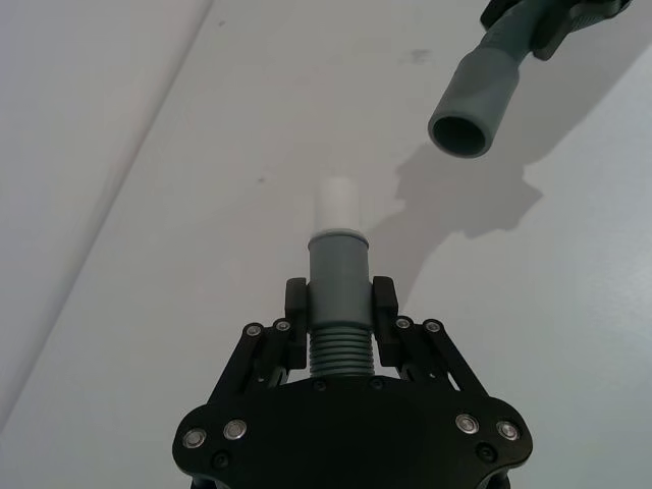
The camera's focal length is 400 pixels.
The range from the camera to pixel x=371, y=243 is 303 mm.
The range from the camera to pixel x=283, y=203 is 355 mm.
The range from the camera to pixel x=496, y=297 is 245 mm.
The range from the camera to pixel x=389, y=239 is 298 mm.
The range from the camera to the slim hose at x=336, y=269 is 153 mm.
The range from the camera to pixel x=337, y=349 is 139 mm.
